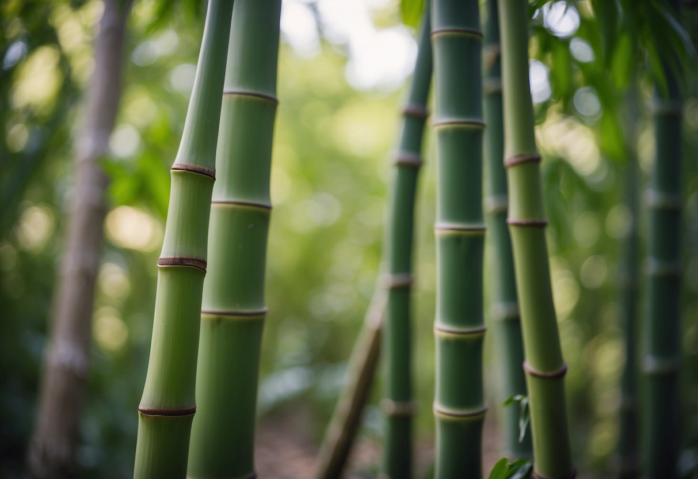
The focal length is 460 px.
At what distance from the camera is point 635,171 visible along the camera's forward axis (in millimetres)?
1250

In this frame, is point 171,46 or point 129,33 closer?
point 129,33

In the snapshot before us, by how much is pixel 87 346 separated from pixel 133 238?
1.18 m

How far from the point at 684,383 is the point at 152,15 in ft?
6.87

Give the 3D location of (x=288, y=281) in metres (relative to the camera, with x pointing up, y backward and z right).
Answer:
(-0.27, -2.96, -0.39)

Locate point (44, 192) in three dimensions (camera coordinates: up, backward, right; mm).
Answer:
(205, -1975, -1315)

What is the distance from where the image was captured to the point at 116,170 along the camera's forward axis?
3.28 feet

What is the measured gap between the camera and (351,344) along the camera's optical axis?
2941mm

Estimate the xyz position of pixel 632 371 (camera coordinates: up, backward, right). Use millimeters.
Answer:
(-366, -1268, 787)

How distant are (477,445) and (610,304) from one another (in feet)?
6.88

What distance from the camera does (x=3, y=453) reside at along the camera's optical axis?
1663 mm

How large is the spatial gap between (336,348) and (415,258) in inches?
75.3

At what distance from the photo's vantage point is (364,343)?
1045mm

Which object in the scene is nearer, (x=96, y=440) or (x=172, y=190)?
(x=172, y=190)

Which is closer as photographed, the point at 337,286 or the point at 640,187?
the point at 640,187

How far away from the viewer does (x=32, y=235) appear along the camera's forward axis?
7.24 ft

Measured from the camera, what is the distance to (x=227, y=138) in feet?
1.55

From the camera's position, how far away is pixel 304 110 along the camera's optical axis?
2781 mm

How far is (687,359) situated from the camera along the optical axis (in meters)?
1.71

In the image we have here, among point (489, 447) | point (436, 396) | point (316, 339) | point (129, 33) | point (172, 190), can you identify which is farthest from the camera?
point (316, 339)

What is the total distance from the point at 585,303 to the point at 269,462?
1743 mm

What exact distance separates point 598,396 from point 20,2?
282 centimetres

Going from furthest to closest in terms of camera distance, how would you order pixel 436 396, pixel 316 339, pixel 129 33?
pixel 316 339 > pixel 129 33 > pixel 436 396
